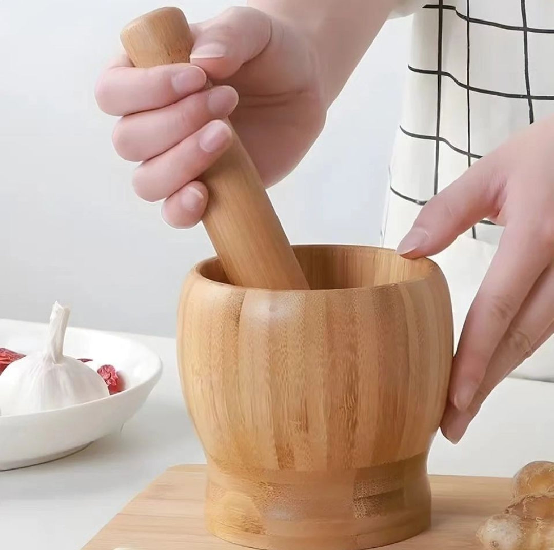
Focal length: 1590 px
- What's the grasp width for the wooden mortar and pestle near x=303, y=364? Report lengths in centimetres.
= 11.0
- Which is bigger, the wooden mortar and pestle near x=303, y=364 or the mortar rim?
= wooden mortar and pestle
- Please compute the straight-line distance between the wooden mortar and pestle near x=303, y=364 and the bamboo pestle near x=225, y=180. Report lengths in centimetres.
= 9.3
